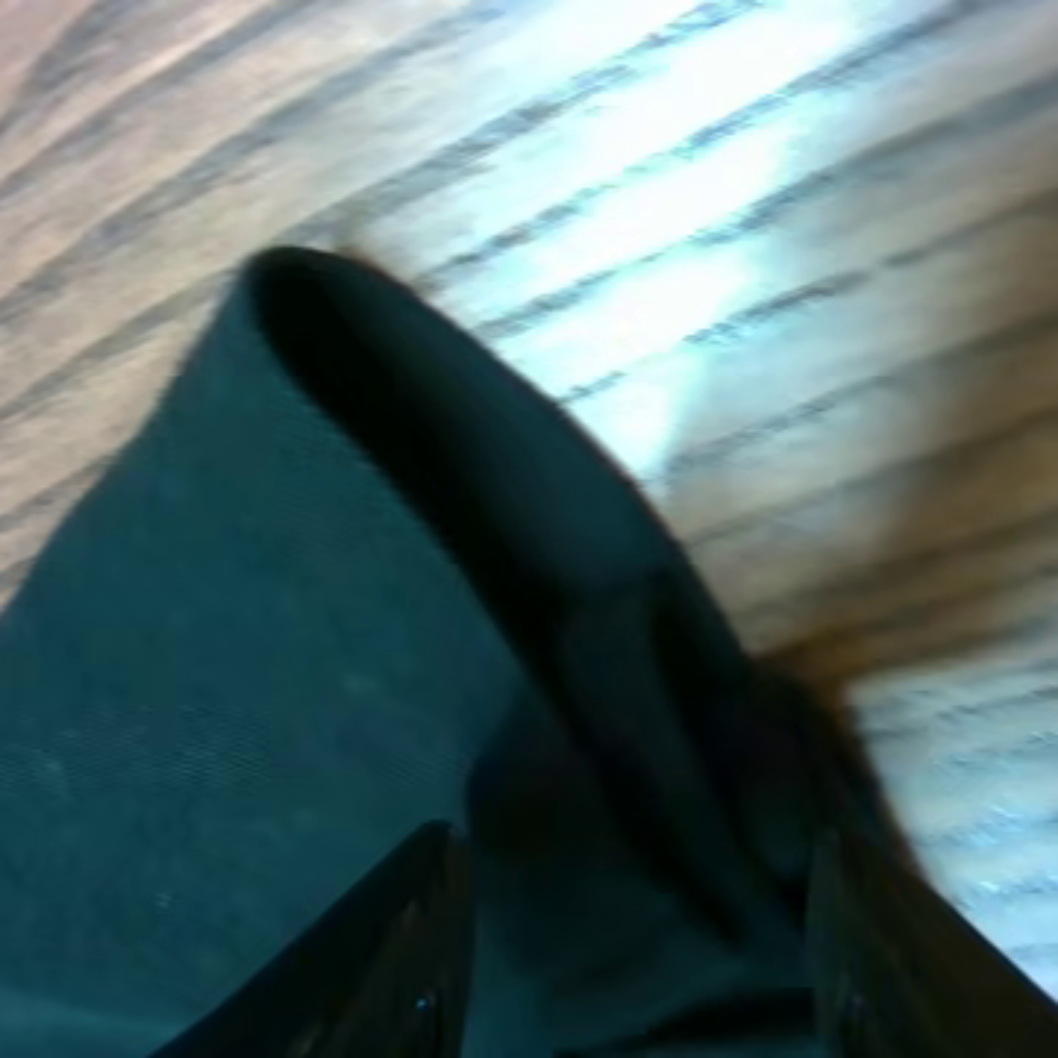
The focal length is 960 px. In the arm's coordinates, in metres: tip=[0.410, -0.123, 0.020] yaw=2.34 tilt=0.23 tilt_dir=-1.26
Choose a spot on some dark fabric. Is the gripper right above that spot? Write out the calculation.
Dark fabric: at (362, 630)
Going straight down, the gripper lands at: (674, 757)
Offset right in the picture ~ -0.041 m
Offset up in the picture ~ 0.012 m
Picture right, in the arm's axes = (cos(yaw), sin(yaw)) = (cos(2.34), sin(2.34)) = (-0.696, 0.718)
Picture up, in the arm's axes = (-sin(yaw), cos(yaw)) = (-0.718, -0.696)
Move = offset right * picture right + offset up * picture up = -0.041 * (-0.696, 0.718) + 0.012 * (-0.718, -0.696) = (0.020, -0.038) m
Target = tip + move = (0.410, -0.123) + (0.020, -0.038) = (0.430, -0.161) m
Length of the move = sqrt(0.020**2 + (-0.038)**2) = 0.043 m
Lined up (within 0.02 m)? 0.043 >= 0.02, so no
